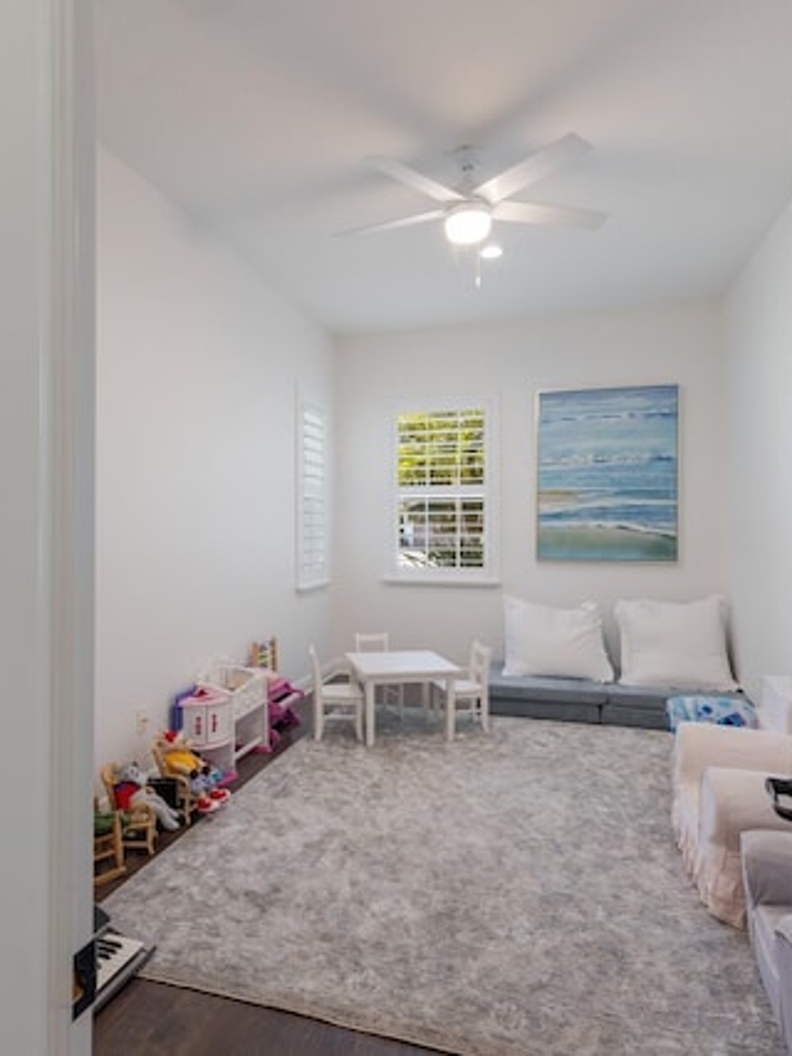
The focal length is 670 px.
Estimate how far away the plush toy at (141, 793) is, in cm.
264.1
